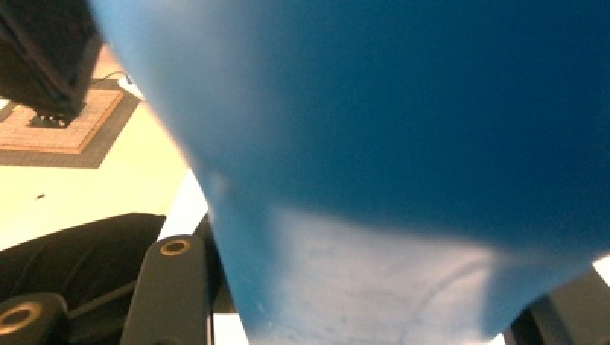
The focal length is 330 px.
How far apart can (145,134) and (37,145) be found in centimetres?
42.7

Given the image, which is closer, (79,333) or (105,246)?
(79,333)

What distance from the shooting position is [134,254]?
0.391 meters

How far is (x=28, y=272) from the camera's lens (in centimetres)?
34.0

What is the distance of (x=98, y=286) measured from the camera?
1.167 ft

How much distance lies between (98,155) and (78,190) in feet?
0.633

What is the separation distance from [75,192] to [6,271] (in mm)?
1056

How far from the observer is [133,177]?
130.0 centimetres

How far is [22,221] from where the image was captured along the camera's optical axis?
3.743 ft

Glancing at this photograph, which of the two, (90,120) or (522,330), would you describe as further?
(90,120)

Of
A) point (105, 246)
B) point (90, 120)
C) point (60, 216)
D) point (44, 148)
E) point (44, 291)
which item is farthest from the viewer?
point (90, 120)

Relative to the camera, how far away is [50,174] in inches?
50.86

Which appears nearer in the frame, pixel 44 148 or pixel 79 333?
pixel 79 333

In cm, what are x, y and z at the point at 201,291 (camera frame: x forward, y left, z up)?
(6.6, 2.0, -2.3)

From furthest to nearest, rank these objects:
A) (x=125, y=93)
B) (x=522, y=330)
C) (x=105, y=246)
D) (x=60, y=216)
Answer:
1. (x=125, y=93)
2. (x=60, y=216)
3. (x=105, y=246)
4. (x=522, y=330)

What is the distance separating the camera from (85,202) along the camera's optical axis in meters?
1.203

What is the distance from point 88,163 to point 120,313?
1517 millimetres

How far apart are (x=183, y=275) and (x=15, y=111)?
2.013 metres

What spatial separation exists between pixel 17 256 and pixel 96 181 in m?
1.048

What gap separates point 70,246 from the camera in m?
0.378

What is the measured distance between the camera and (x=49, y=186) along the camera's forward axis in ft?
4.095

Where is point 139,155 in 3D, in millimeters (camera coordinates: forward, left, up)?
(1385, 690, 70)

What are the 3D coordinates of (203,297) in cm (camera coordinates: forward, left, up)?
(6.4, 2.0, -2.4)
